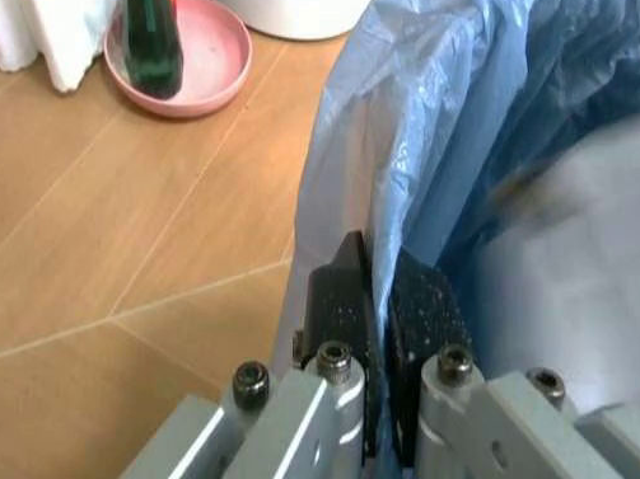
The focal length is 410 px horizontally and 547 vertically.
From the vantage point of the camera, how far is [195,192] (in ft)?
1.84

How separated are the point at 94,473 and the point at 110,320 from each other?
0.12 metres

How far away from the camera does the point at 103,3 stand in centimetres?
61.3

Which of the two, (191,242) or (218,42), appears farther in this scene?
(218,42)

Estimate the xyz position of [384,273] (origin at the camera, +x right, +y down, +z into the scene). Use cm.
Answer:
(1.7, 0.7, 10.7)

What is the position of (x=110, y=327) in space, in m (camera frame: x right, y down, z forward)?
(-0.232, 0.073, 0.461)

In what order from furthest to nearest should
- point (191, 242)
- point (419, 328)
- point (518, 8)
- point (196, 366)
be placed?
1. point (191, 242)
2. point (196, 366)
3. point (518, 8)
4. point (419, 328)

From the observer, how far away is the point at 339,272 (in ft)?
0.38

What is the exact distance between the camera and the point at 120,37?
62.5 cm

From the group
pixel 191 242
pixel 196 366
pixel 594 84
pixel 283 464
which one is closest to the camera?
pixel 283 464

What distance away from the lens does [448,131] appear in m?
0.13

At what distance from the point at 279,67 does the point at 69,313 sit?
16.84 inches

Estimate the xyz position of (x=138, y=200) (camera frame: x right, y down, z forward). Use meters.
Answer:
(-0.234, -0.038, 0.540)

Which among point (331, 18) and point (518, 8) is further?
point (331, 18)

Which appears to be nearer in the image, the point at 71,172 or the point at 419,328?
the point at 419,328

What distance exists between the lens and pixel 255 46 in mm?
720

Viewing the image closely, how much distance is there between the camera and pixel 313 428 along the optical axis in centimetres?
7.4

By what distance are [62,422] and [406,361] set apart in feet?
1.43

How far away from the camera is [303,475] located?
73 mm

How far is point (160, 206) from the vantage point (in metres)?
0.54

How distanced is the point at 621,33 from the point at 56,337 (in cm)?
51.3

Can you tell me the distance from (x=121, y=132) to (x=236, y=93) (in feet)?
0.57

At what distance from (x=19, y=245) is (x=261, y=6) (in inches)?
17.74
